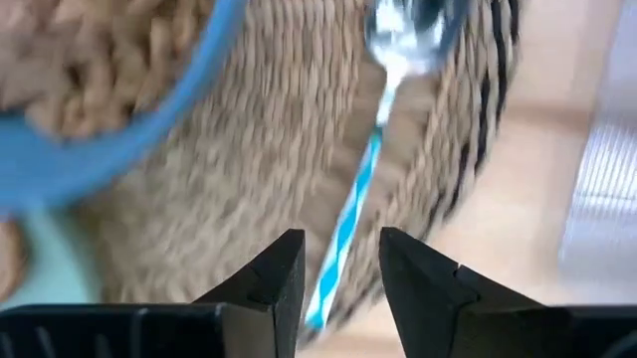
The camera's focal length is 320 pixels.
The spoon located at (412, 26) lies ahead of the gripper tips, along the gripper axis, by 5.0 centimetres.
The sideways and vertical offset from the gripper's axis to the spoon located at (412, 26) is 2.9 centimetres to the right and 6.9 centimetres up.
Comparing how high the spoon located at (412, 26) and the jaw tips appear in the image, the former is higher.
